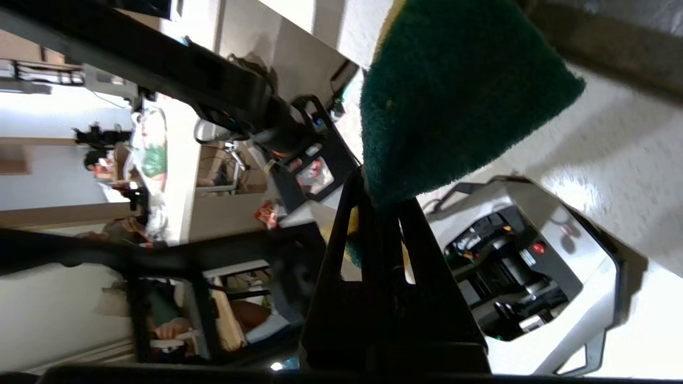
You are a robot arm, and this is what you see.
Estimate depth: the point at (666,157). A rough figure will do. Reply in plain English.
It's about 0.25 m away.
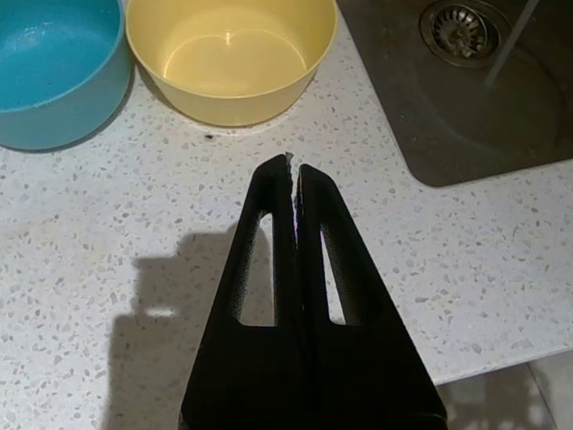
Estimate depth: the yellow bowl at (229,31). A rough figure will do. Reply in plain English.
It's about 0.33 m away.
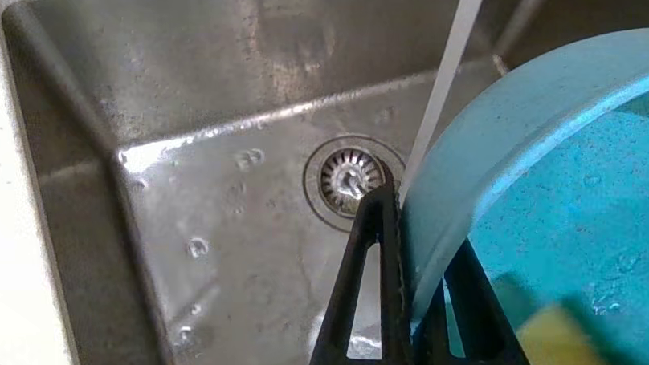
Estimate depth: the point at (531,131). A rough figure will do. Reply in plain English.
It's about 0.09 m away.
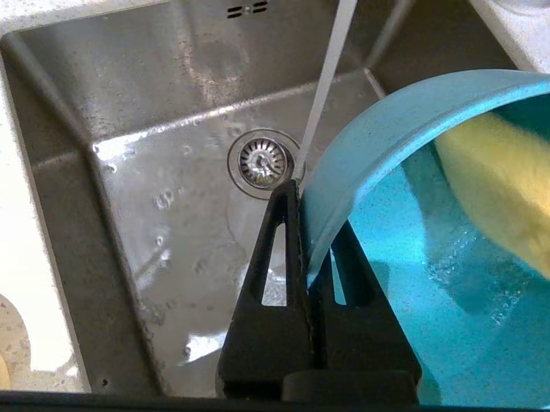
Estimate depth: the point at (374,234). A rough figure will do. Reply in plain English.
It's about 0.16 m away.
